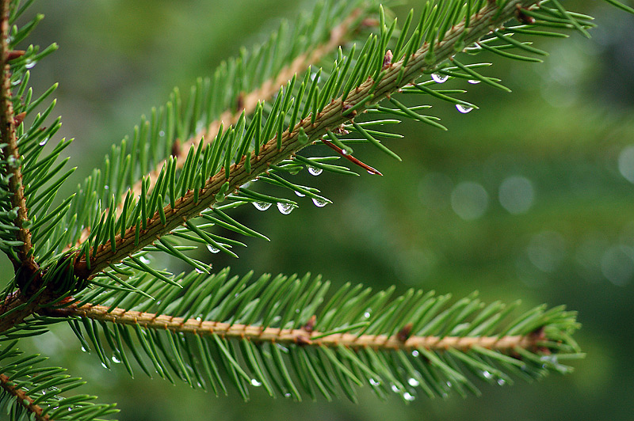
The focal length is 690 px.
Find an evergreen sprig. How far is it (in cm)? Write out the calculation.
Pixel: (317, 336)
Edge pixels: (51, 312), (578, 352)
Size in pixels = √((578 - 51)² + (352 - 312)²) = 529 px
True size ≈ 12.6 cm
Depth = focal length × true size / size in pixels = 690 × 12.6 / 529 = 16.4 cm
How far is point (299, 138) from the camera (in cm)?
13.2
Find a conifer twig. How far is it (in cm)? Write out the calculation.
Pixel: (293, 335)
Edge pixels: (51, 312), (535, 347)
Size in pixels = √((535 - 51)² + (347 - 312)²) = 485 px
True size ≈ 11.3 cm
Depth = focal length × true size / size in pixels = 690 × 11.3 / 485 = 16.1 cm
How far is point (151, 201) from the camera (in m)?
0.137
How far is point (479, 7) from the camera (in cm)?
13.0
